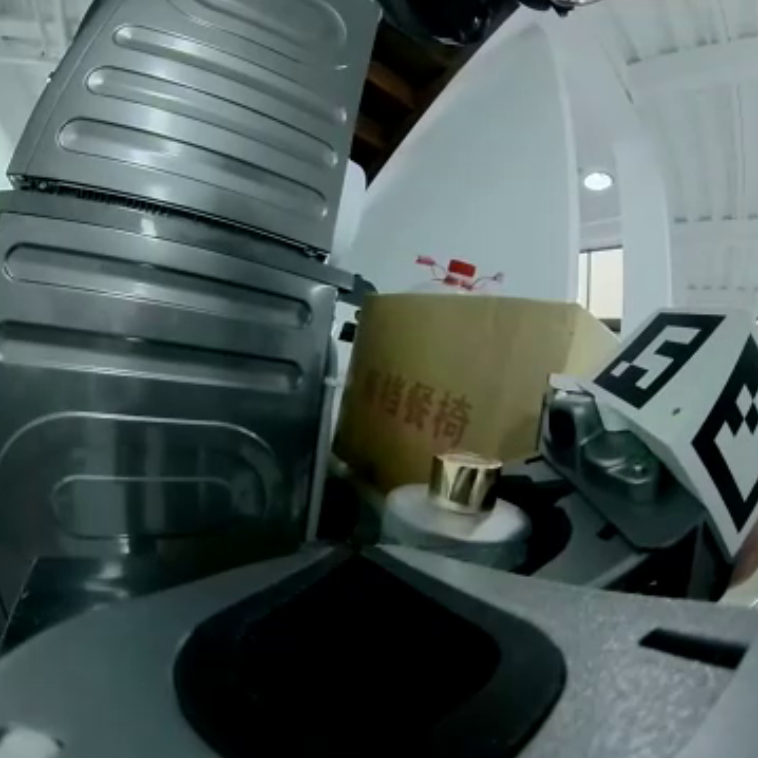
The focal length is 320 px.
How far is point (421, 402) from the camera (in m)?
0.62
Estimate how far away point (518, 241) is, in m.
1.03
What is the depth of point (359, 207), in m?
0.53
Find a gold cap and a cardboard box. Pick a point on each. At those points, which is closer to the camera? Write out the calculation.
Gold cap: pixel (463, 480), depth ≈ 13.1 cm
Cardboard box: pixel (444, 370), depth ≈ 58.3 cm
Depths: 13.1 < 58.3
Answer: gold cap
